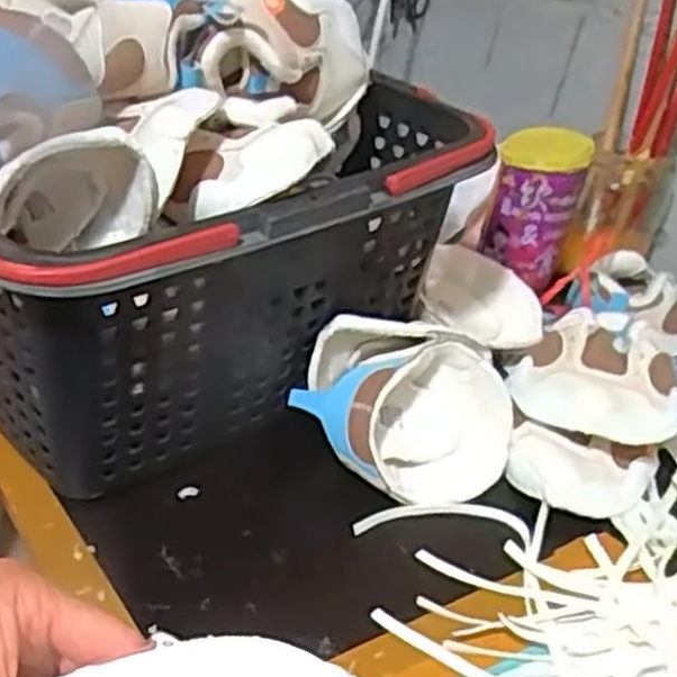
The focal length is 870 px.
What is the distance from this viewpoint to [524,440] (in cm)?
58.6

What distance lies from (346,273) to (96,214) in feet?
0.551

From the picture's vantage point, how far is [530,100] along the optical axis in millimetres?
928

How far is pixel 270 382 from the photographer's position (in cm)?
56.9

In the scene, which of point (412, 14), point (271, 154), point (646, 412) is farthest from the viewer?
point (412, 14)

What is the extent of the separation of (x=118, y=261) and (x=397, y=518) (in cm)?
24.3

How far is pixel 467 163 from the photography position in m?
0.570

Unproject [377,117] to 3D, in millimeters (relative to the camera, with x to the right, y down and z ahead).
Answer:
(22, -154, 659)

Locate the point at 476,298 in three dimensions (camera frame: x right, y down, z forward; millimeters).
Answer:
(103, -28, 736)

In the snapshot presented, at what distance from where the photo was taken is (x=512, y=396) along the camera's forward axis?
59.3 centimetres

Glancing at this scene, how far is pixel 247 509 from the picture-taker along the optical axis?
0.534 meters

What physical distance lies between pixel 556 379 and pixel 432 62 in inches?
20.91

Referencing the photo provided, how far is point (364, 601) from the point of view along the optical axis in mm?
482

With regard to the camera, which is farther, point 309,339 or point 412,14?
point 412,14

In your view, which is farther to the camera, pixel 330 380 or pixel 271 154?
pixel 330 380

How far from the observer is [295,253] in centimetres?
52.0

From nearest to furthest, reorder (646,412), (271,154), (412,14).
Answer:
(271,154) → (646,412) → (412,14)

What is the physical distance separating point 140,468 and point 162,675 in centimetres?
27.1

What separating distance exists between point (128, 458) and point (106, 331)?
102 mm

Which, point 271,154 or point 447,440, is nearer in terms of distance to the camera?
point 271,154

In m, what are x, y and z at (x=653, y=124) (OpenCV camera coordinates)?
(0.231, -0.159, 0.757)

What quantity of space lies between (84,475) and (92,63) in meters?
0.234

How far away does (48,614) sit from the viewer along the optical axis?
10.40 inches
